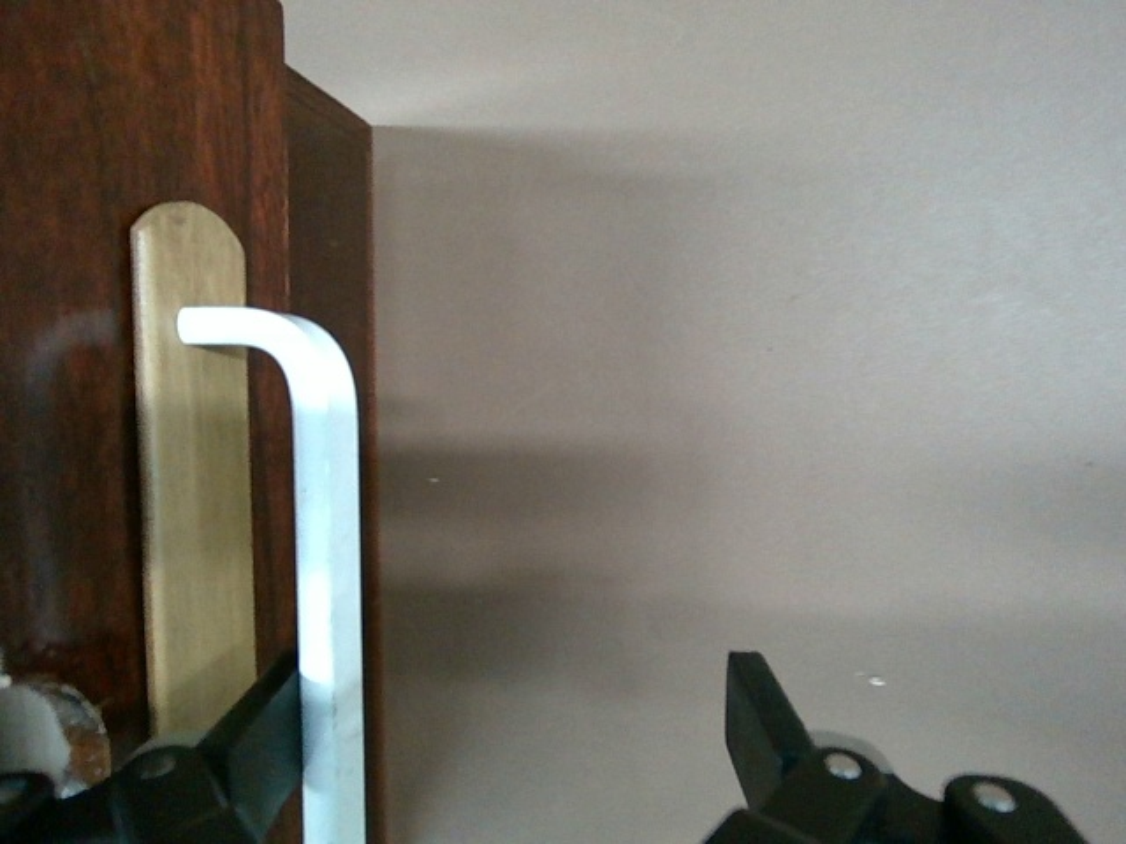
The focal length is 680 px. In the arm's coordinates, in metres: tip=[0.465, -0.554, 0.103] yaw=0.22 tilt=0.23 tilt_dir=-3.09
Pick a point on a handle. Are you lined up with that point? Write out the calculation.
Handle: at (307, 352)
Spot straight below the gripper: (606, 569)
Offset right in the picture ≈ -0.027 m
Offset up in the picture ≈ 0.079 m
Picture right, in the arm's axes = (cos(yaw), sin(yaw)) = (cos(0.22), sin(0.22)) = (0.976, 0.218)
Picture up, in the arm's axes = (-sin(yaw), cos(yaw)) = (-0.218, 0.976)
Move = offset right × picture right + offset up × picture up = -0.027 × (0.976, 0.218) + 0.079 × (-0.218, 0.976) = (-0.044, 0.071) m
Goal = tip + move = (0.465, -0.554) + (-0.044, 0.071) = (0.421, -0.483) m
Length of the move = √((-0.044)² + 0.071²) = 0.084 m
Lined up (within 0.02 m)? 0.084 ≥ 0.02, so no
